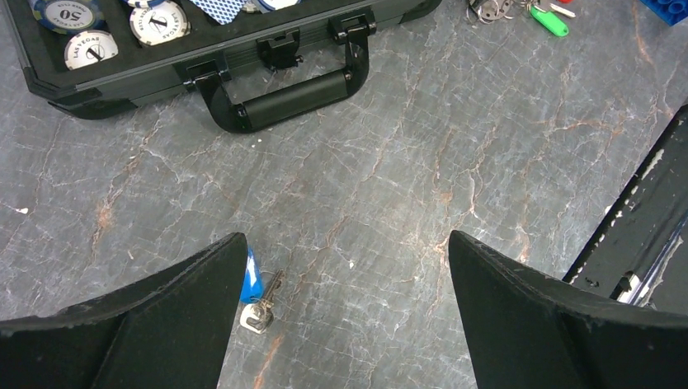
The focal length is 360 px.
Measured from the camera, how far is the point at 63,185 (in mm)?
280

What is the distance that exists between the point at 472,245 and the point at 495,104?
270mm

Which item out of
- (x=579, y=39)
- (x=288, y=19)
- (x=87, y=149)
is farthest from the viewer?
(x=579, y=39)

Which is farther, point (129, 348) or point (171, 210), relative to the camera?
point (171, 210)

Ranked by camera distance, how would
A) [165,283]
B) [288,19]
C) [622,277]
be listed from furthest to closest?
1. [622,277]
2. [288,19]
3. [165,283]

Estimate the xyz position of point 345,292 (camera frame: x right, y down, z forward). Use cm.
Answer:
(0.1, 8.3, 29.9)

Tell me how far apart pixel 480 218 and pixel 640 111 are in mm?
227

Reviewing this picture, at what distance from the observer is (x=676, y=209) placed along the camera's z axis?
1.176ft

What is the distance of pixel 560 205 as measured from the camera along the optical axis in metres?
0.342

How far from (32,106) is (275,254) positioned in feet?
0.742

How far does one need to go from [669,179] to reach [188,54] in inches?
18.54

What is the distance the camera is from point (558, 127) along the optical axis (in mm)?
355

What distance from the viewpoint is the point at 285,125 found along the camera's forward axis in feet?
1.028

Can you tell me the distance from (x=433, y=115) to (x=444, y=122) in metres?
0.012

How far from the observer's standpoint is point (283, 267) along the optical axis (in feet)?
0.967

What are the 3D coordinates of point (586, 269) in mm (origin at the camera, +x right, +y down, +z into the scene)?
(233, 72, 335)

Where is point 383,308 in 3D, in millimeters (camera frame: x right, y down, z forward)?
(33, 97, 301)

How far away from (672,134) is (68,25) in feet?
1.853

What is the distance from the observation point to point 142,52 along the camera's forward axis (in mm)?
247

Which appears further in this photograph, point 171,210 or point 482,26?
point 482,26

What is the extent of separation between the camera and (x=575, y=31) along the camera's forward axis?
14.84 inches

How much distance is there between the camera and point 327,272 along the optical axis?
299mm
